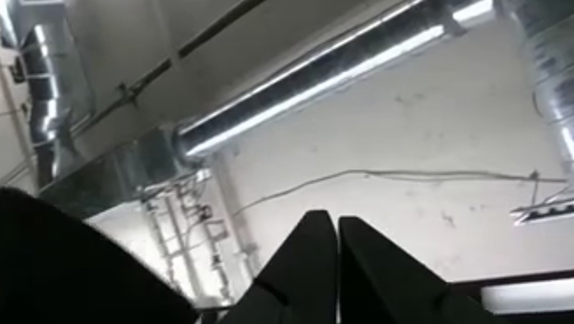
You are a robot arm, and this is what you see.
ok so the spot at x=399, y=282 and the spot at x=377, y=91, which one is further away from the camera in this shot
the spot at x=377, y=91

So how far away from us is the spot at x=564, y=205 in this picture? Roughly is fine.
6 feet

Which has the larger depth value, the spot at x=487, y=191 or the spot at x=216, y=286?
the spot at x=216, y=286

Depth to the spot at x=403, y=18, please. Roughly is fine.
7 feet

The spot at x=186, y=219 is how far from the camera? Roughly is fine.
11 feet

